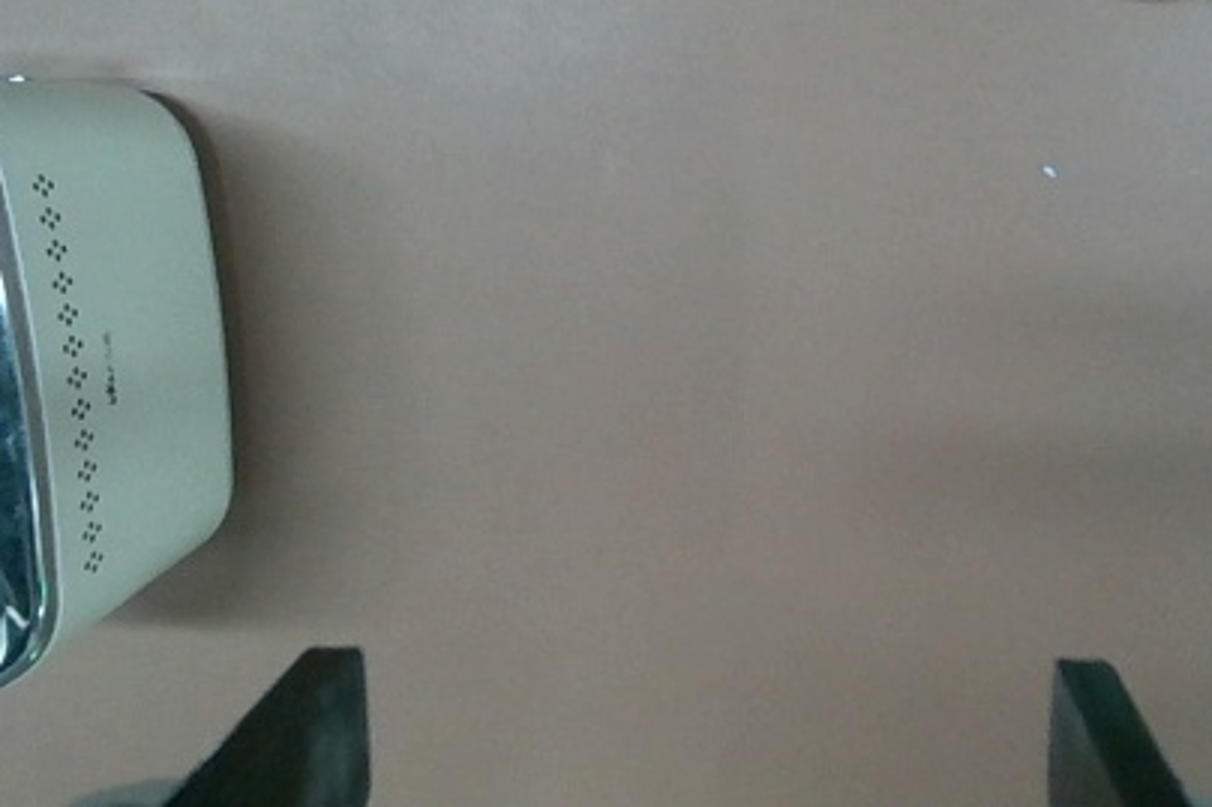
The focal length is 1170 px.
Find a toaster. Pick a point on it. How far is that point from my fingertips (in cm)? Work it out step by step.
Where the fingertips would meet: at (710, 722), depth ≈ 16.4 cm
Toaster: at (25, 442), depth ≈ 44.7 cm
Forward = object depth - fingertip depth = 44.7 - 16.4 = 28.3 cm
Right of the fingertips ≈ -28.4 cm
Down from the fingertips ≈ 0.0 cm
Total distance = √(forward² + right² + down²) = √(28.3² + (-28.4)² + 0.0²) = 40.1 cm
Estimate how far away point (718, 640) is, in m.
0.64
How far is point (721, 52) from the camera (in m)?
0.60
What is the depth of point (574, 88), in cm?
59.9
